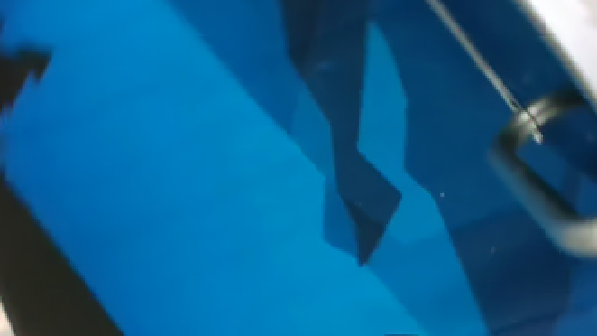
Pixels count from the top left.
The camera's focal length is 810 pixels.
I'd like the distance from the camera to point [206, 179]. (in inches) Looks like 19.7 inches.
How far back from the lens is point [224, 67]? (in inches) The camera is 19.0 inches from point [224, 67].
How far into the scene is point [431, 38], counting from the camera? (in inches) Somewhere near 18.8 inches.
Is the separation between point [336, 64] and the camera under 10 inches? nope
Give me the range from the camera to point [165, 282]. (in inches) I'd say 20.3 inches.
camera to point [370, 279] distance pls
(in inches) The depth is 20.3 inches.
